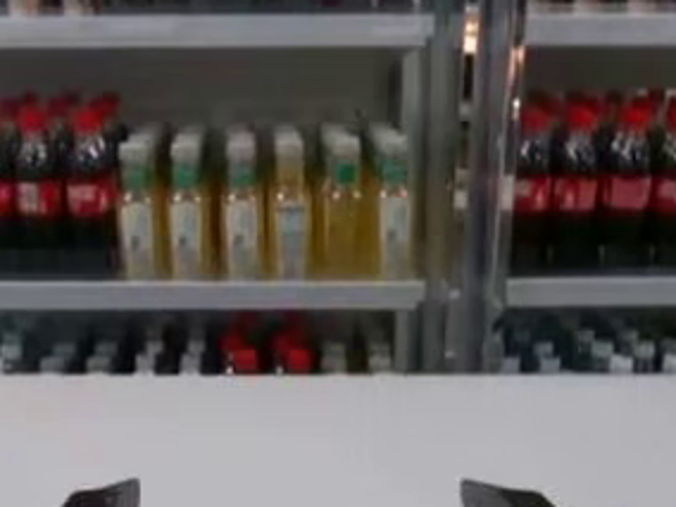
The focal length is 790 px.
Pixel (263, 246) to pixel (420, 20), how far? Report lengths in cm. It's about 36.8 centimeters.
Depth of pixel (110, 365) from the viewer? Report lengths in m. Looks like 1.185 meters.
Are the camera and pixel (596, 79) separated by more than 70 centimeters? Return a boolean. true
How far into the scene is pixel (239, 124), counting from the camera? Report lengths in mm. Its depth is about 1267 millimeters.
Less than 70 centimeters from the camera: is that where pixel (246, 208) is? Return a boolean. false
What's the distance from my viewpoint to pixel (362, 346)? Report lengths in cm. 131.2 centimeters or so.
